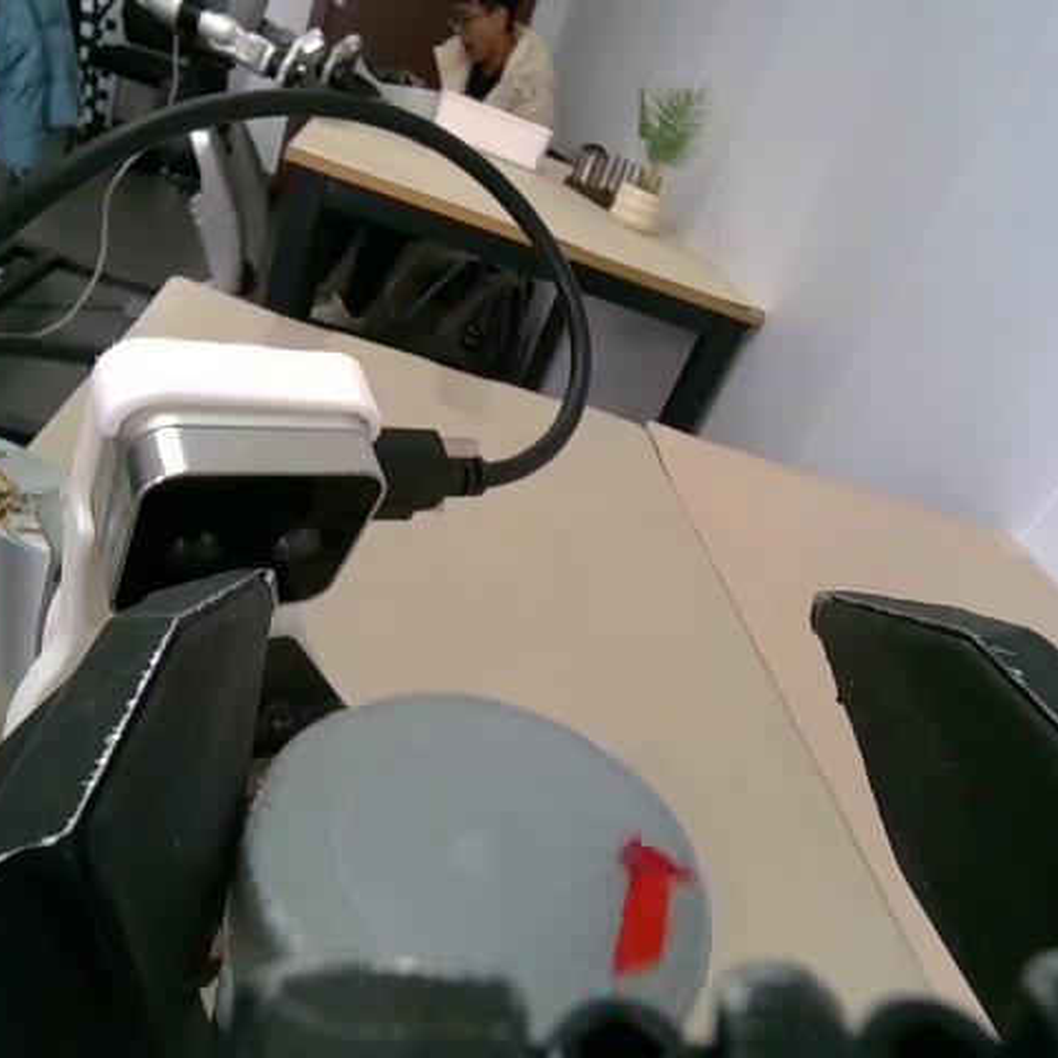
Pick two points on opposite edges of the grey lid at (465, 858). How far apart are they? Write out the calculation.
True size ~ 4.5 cm
Endpoints: (249, 819), (706, 903)
Apparent size = sqrt((706 - 249)**2 + (903 - 819)**2) = 465 px
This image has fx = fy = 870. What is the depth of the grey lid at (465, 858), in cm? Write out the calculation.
Distance = focal length * true size / apparent size = 870 * 4.5 / 465 = 8.4 cm
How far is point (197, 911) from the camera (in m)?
0.07
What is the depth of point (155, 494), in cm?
12.7
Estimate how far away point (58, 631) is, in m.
0.18
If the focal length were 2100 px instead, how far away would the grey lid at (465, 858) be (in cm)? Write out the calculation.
Distance = focal length * true size / apparent size = 2100 * 4.5 / 465 = 20.3 cm
